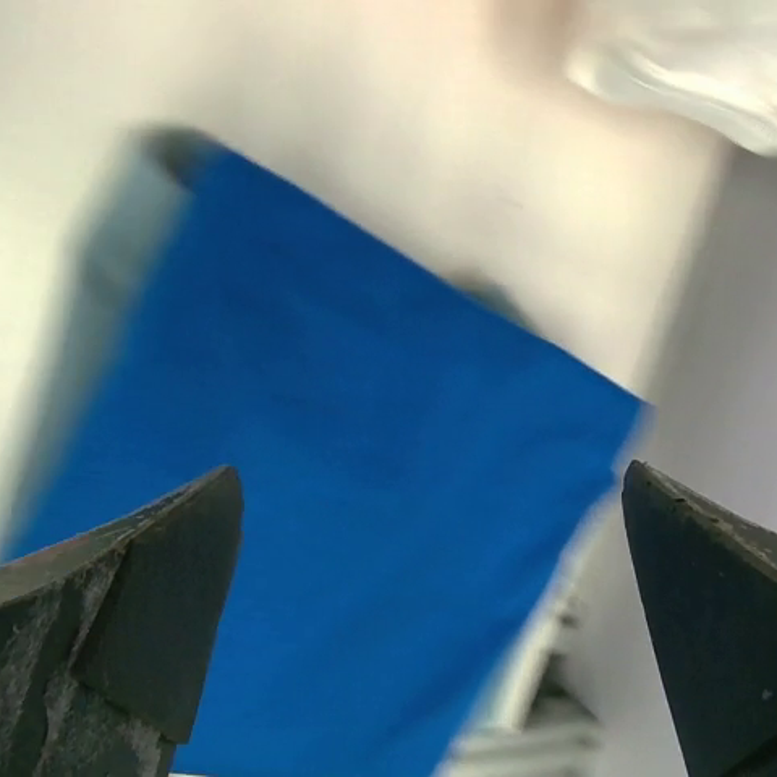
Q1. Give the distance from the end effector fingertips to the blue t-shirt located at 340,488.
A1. 0.156 metres.

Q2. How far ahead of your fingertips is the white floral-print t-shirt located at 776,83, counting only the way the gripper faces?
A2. 0.163 metres.

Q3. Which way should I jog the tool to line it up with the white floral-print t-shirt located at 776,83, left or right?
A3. Right.

